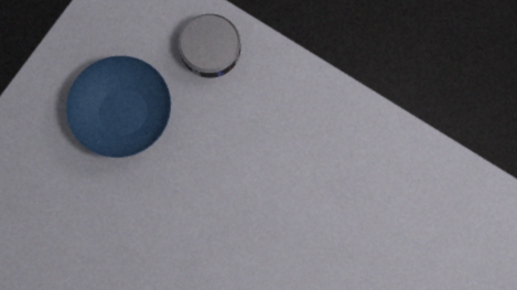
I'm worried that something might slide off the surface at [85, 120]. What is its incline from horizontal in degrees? 34
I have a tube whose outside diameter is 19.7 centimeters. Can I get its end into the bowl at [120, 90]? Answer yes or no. No
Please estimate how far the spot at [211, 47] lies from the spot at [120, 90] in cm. 14.0
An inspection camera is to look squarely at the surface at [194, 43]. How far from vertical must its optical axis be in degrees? 0
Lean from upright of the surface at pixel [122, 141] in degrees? 61
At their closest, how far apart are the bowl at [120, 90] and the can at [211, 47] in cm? 3.8
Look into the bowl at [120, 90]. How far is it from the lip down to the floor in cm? 3.4
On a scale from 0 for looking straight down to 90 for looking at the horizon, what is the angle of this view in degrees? 10
